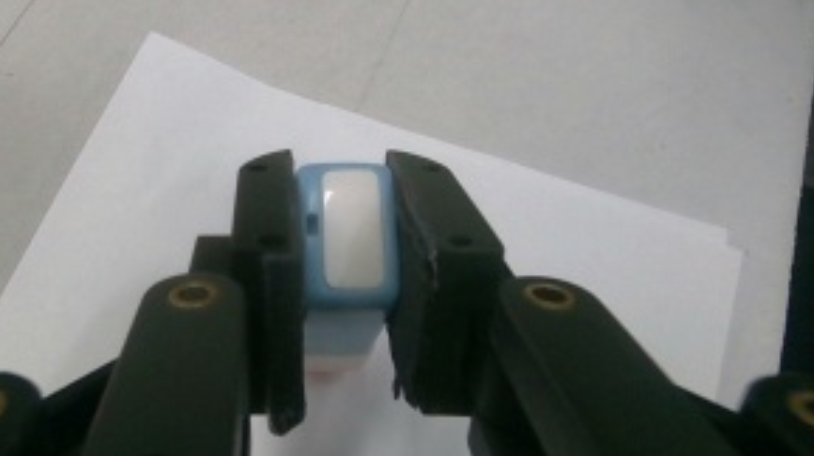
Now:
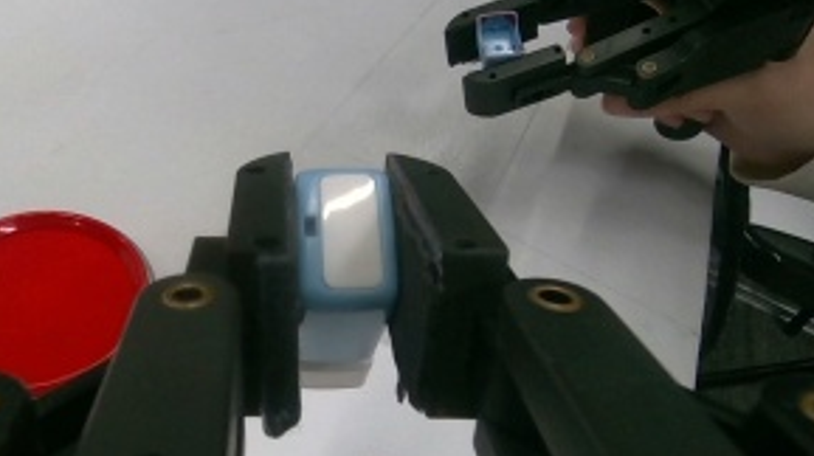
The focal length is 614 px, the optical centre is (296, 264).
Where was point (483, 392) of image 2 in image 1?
on the gripper
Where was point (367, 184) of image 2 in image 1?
moved
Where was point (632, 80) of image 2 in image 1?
moved
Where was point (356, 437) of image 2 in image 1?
hidden
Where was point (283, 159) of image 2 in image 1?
on the gripper
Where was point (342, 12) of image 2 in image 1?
out of view
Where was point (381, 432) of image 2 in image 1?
hidden
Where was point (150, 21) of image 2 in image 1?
out of view
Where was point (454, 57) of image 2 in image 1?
out of view
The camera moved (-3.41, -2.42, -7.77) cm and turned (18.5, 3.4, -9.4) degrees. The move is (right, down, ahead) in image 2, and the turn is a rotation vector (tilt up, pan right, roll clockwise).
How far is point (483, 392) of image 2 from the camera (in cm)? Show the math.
In image 1: it moves with the camera, so can't triangulate
Depth by eye ≈ 8.8 cm
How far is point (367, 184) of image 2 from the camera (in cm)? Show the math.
In image 1: it moved, so can't triangulate
Depth by eye ≈ 10.6 cm
